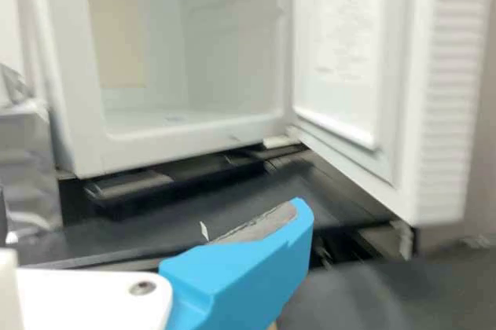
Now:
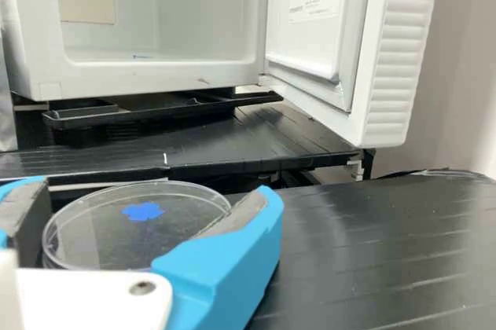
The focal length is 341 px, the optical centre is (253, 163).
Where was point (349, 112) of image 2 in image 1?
[395, 186]
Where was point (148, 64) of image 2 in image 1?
[182, 130]
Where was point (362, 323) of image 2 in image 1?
out of view
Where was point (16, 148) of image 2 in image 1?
[61, 226]
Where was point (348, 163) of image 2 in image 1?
[391, 222]
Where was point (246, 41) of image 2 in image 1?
[273, 96]
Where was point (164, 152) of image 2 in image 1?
[202, 222]
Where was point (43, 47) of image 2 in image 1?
[86, 126]
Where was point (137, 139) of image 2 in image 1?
[175, 206]
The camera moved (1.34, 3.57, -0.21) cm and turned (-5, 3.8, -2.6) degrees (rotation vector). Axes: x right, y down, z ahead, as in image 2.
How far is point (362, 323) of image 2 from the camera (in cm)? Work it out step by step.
Match in image 1: out of view, so can't triangulate
Estimated depth ≈ 13.5 cm
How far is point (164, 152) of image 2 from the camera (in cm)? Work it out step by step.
Match in image 1: (202, 222)
Lens distortion: small
Corrected for the turn = (202, 222) rotated by (5, -3.8, 2.6) degrees = (177, 189)
Parallax in y = 189 − 152 = 37 px
Pixels from centre = 189 − 163 = 26 px
Depth = (focal length × move down − pixels from centre × move ahead) / parallax = (341 × 3.57 − 26 × (-0.21)) / 37 = (1217.37 − (-5.46)) / 37 = 1222.83 / 37 = 33.0 cm
